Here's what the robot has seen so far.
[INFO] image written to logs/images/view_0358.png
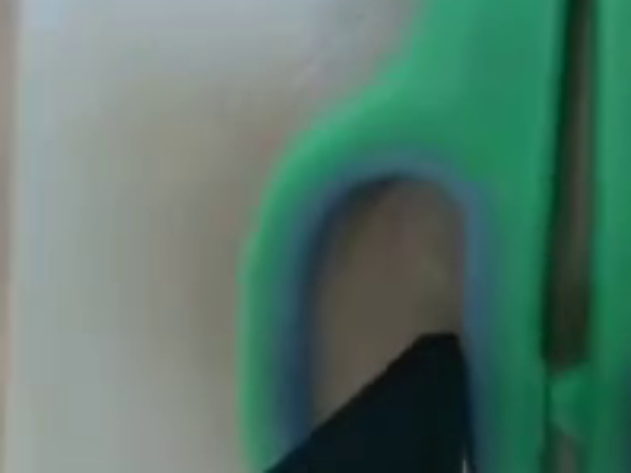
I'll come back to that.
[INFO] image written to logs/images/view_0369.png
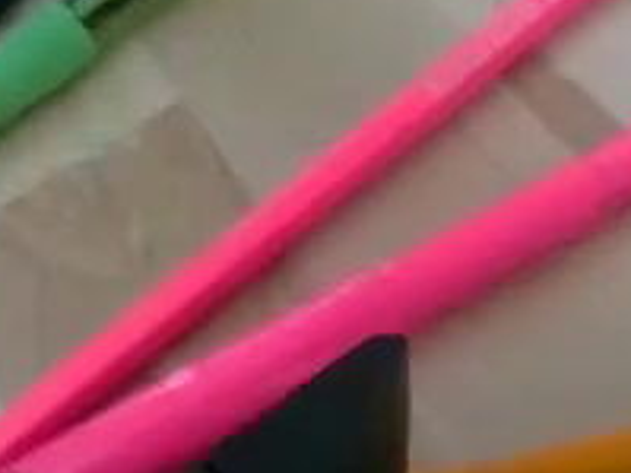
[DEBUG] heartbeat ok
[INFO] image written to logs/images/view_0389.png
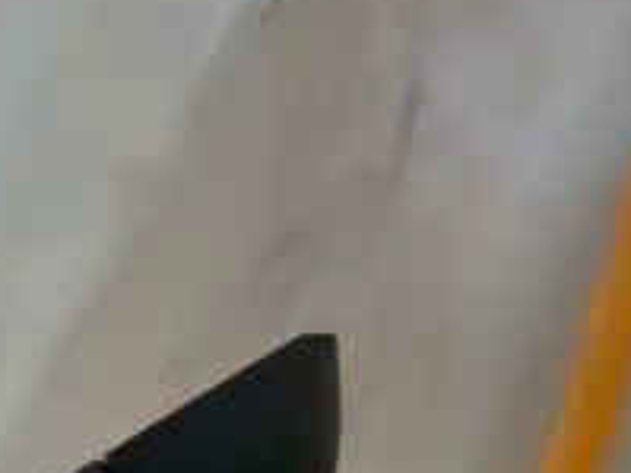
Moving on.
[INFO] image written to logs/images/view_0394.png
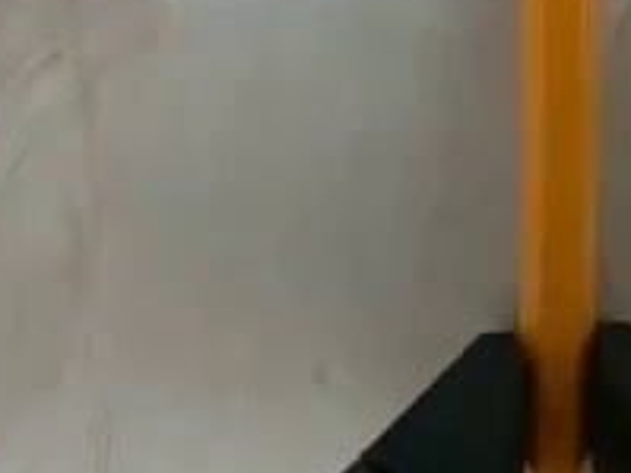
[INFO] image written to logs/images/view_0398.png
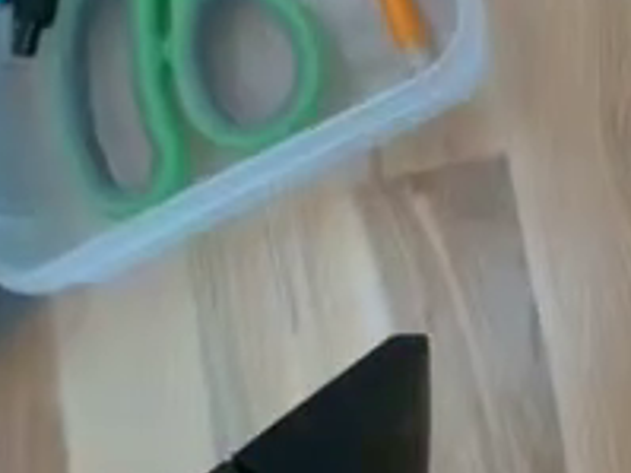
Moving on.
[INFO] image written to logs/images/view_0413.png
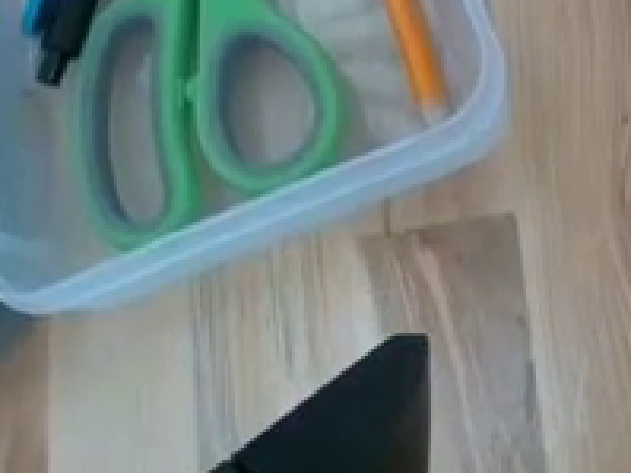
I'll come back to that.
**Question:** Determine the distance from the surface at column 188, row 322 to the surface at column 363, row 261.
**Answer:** around 5.0 cm

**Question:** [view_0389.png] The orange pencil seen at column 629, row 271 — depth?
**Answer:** around 13.6 cm

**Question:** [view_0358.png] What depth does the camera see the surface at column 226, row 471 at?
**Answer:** around 12.1 cm

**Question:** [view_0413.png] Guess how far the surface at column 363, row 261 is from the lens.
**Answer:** around 25.8 cm

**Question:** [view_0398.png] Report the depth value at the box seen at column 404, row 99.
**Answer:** around 21.4 cm

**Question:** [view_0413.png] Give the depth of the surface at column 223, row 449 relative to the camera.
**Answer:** around 26.3 cm

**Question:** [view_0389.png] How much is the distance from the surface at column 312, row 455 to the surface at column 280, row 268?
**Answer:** around 5.8 cm

